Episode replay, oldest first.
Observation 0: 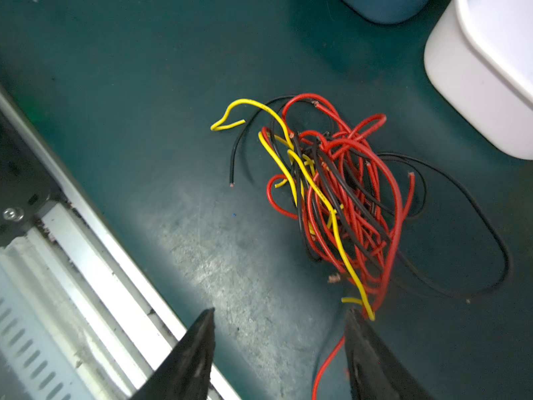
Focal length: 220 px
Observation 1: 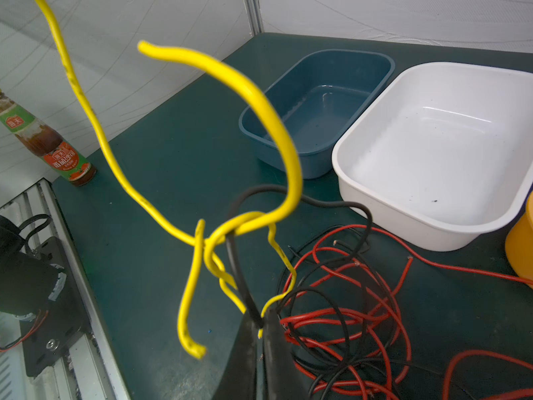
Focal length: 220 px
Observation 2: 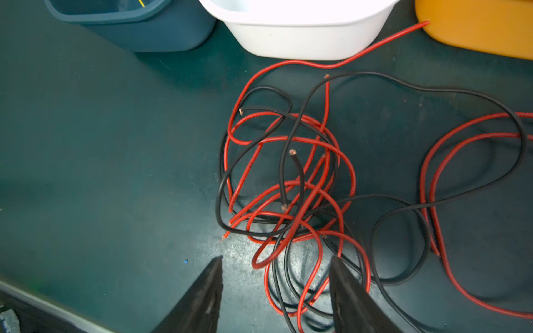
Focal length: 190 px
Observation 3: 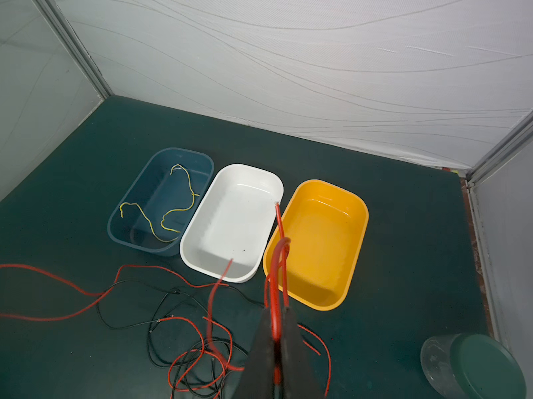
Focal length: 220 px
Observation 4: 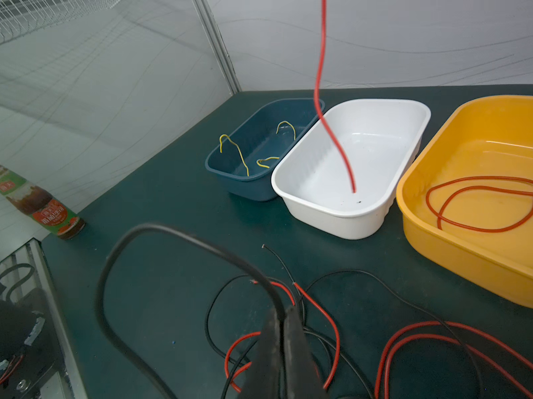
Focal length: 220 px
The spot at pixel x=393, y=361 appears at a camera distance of 19.4 centimeters.
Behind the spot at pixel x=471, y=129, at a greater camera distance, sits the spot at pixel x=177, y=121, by 47.2 centimeters.
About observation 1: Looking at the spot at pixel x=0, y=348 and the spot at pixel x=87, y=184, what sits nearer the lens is the spot at pixel x=0, y=348.
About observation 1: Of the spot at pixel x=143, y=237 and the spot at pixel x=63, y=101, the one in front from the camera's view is the spot at pixel x=143, y=237.
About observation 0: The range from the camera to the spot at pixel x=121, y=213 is 21.7 centimeters.
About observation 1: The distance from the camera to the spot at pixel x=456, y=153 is 30.1 centimeters.
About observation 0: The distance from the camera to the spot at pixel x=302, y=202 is 16.6 centimeters.
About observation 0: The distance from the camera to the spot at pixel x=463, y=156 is 18.9 centimeters.
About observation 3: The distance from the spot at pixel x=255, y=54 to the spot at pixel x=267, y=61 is 3.3 centimeters.
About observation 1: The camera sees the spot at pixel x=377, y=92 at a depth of 30.8 centimeters.
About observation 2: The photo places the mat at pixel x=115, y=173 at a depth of 22.7 centimeters.
